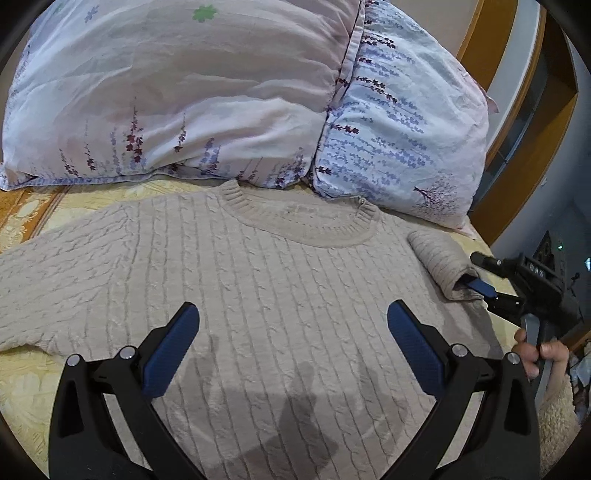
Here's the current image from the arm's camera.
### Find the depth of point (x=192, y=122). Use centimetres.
20.3

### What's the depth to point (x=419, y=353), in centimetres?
7.3

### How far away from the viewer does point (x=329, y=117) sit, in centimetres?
28.6

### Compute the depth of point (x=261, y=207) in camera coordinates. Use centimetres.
25.3

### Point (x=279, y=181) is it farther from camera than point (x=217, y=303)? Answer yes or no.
yes

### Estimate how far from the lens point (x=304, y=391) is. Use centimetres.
13.3

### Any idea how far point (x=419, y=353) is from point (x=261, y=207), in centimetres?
21.7

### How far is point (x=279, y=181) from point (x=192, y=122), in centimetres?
13.5

